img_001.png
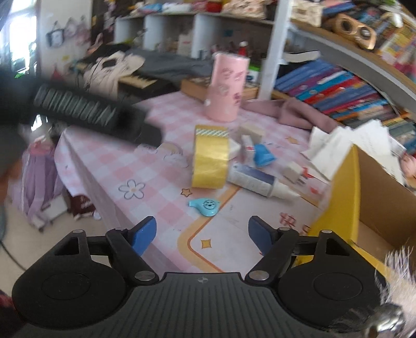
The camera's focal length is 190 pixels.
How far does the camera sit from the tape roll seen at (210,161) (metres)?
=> 0.240
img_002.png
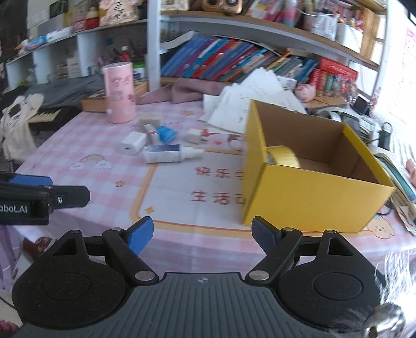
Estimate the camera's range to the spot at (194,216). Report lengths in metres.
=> 0.289
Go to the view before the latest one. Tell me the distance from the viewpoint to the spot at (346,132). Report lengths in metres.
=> 0.441
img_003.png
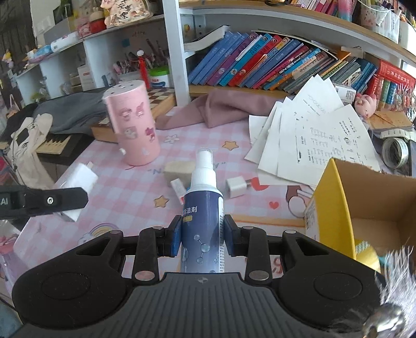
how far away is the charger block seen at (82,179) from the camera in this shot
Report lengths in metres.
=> 0.154
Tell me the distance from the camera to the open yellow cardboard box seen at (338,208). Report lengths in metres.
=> 0.168
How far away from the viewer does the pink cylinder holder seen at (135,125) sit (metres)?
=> 0.338
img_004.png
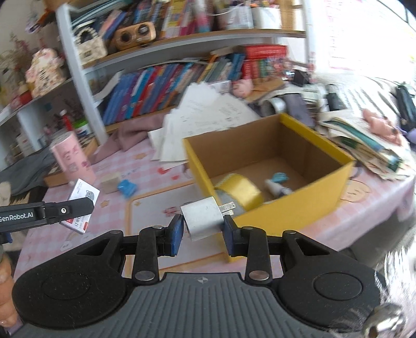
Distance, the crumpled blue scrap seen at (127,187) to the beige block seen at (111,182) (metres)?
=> 0.053
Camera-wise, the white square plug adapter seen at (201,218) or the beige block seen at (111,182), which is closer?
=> white square plug adapter
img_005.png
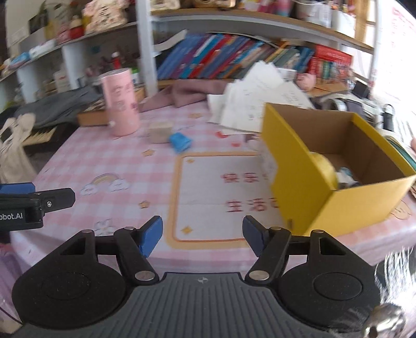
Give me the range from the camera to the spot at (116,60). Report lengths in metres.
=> 0.606
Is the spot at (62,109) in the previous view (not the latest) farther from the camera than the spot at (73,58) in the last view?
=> Yes
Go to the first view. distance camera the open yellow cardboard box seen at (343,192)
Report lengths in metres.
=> 0.183
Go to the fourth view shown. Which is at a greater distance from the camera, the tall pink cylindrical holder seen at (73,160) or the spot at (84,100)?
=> spot at (84,100)
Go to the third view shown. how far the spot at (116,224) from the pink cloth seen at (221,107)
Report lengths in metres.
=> 0.389
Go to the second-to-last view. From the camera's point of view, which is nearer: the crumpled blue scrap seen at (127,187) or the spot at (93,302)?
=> spot at (93,302)
